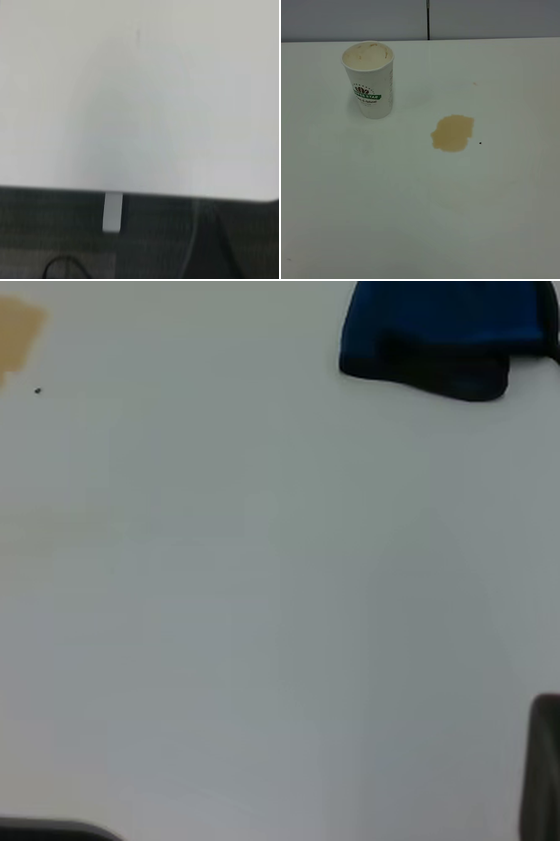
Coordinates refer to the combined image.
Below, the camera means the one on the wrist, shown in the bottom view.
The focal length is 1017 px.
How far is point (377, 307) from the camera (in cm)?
60.4
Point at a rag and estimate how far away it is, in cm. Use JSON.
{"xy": [451, 311], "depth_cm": 60.9}
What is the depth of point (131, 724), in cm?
49.4
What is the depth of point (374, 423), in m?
0.584
